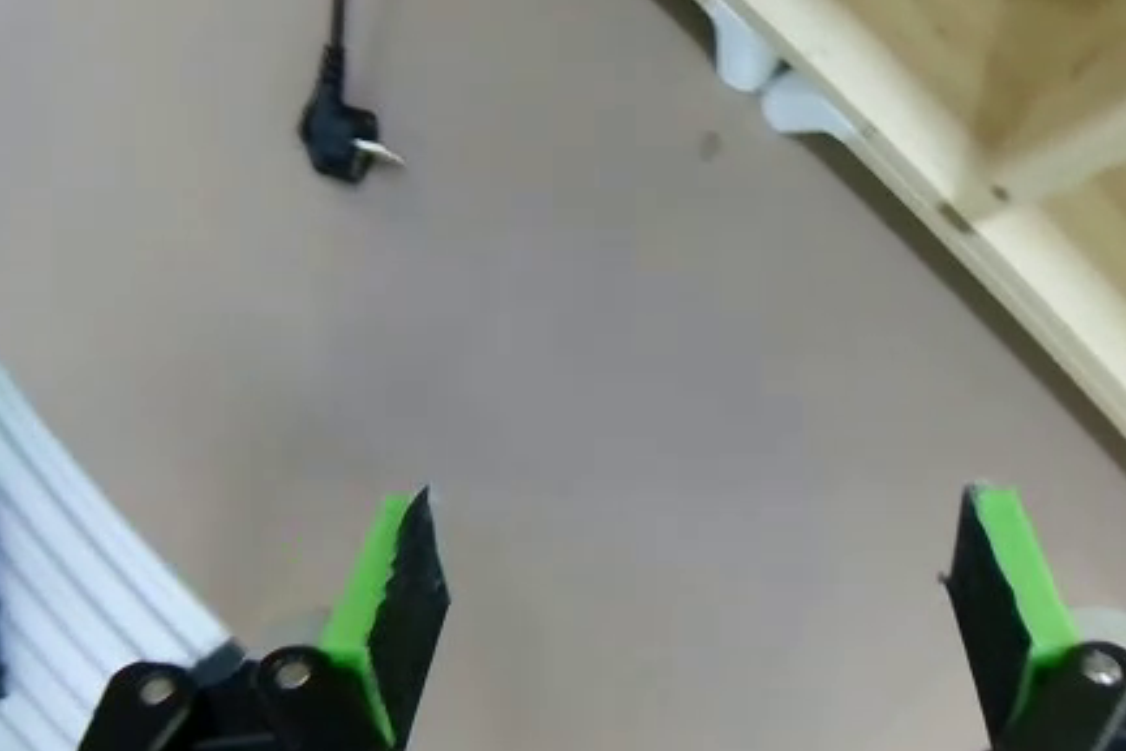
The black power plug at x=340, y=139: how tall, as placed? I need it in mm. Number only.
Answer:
25
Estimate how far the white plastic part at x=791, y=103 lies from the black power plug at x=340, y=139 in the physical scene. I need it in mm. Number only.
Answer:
236
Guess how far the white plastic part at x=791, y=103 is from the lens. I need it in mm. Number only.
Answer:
502
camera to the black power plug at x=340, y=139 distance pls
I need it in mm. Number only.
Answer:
439
